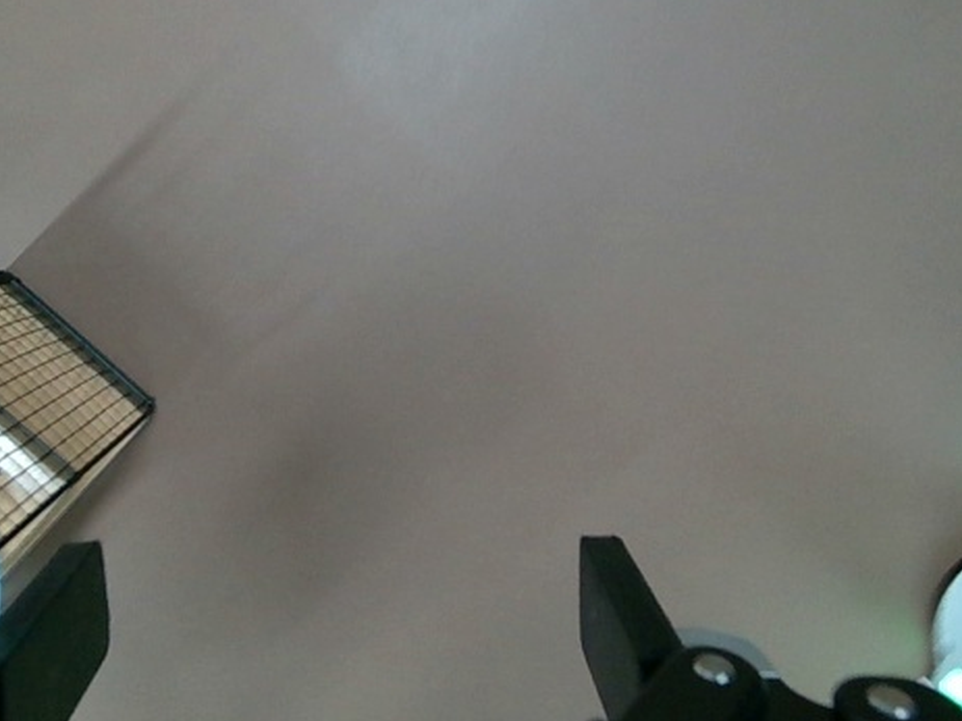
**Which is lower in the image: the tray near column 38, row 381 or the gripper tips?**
the gripper tips

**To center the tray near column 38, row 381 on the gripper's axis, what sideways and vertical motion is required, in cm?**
left: 22.1 cm, then down: 6.3 cm

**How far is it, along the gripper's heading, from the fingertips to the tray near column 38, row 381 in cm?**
36.1 cm

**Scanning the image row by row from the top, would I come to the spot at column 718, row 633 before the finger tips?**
no

